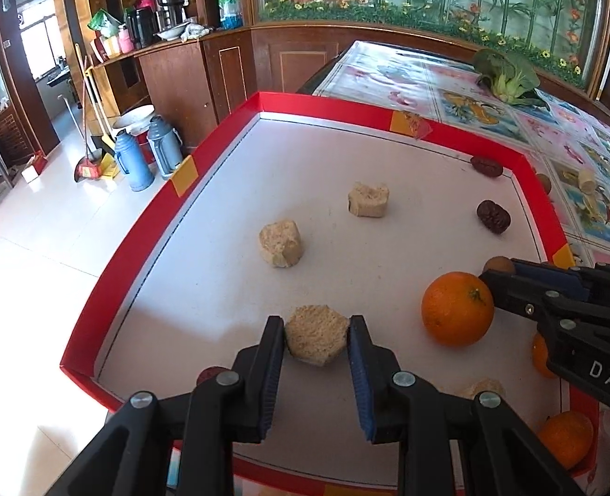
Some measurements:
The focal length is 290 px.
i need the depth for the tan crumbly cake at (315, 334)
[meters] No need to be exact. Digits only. 0.11
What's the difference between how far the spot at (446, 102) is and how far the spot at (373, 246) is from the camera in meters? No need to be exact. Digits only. 0.17
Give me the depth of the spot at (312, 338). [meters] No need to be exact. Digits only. 0.11
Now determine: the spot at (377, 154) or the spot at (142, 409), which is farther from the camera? spot at (377, 154)
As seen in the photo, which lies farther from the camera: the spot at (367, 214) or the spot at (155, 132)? spot at (155, 132)
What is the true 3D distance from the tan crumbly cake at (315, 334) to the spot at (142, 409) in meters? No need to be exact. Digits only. 0.07
